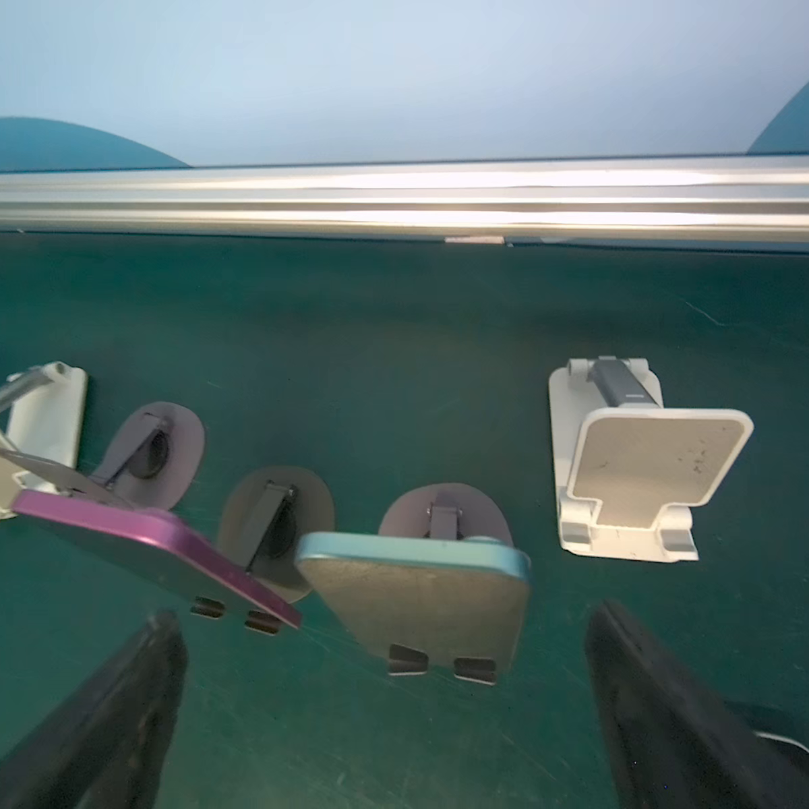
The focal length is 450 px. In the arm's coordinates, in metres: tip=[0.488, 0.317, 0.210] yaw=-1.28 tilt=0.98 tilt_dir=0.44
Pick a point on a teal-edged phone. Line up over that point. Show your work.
Teal-edged phone: pixel (425, 602)
Spot straight below the gripper: (423, 635)
Error right in the image ≈ 0.005 m
Error up in the image ≈ 0.009 m
Image right, in the arm's axes = (cos(yaw), sin(yaw)) = (cos(-1.28), sin(-1.28)) = (0.287, -0.958)
Image up, in the arm's axes = (-sin(yaw), cos(yaw)) = (0.958, 0.287)
Move = error right × image right + error up × image up = 0.005 × (0.287, -0.958) + 0.009 × (0.958, 0.287) = (0.010, -0.002) m
Target = tip + move = (0.488, 0.317) + (0.010, -0.002) = (0.498, 0.315) m
Distance to move = √(0.010² + (-0.002)²) = 0.010 m
Lined up before the move (within 0.02 m)? 0.010 < 0.02, so yes
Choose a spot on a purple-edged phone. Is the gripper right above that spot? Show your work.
Purple-edged phone: pixel (159, 553)
Spot straight below the gripper: (423, 635)
Error right in the image ≈ -0.080 m
Error up in the image ≈ 0.023 m
Image right, in the arm's axes = (cos(yaw), sin(yaw)) = (cos(-1.28), sin(-1.28)) = (0.287, -0.958)
Image up, in the arm's axes = (-sin(yaw), cos(yaw)) = (0.958, 0.287)
Move = error right × image right + error up × image up = -0.080 × (0.287, -0.958) + 0.023 × (0.958, 0.287) = (-0.001, 0.083) m
Target = tip + move = (0.488, 0.317) + (-0.001, 0.083) = (0.487, 0.400) m
Distance to move = √((-0.001)² + 0.083²) = 0.083 m
Lined up (within 0.02 m)? 0.083 ≥ 0.02, so no
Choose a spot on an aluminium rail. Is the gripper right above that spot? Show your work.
Aluminium rail: pixel (425, 196)
Spot straight below the gripper: (423, 635)
Error right in the image ≈ 0.014 m
Error up in the image ≈ 0.229 m
Image right, in the arm's axes = (cos(yaw), sin(yaw)) = (cos(-1.28), sin(-1.28)) = (0.287, -0.958)
Image up, in the arm's axes = (-sin(yaw), cos(yaw)) = (0.958, 0.287)
Move = error right × image right + error up × image up = 0.014 × (0.287, -0.958) + 0.229 × (0.958, 0.287) = (0.223, 0.052) m
Target = tip + move = (0.488, 0.317) + (0.223, 0.052) = (0.711, 0.369) m
Distance to move = √(0.223² + 0.052²) = 0.229 m
Lined up (within 0.02 m)? 0.229 ≥ 0.02, so no
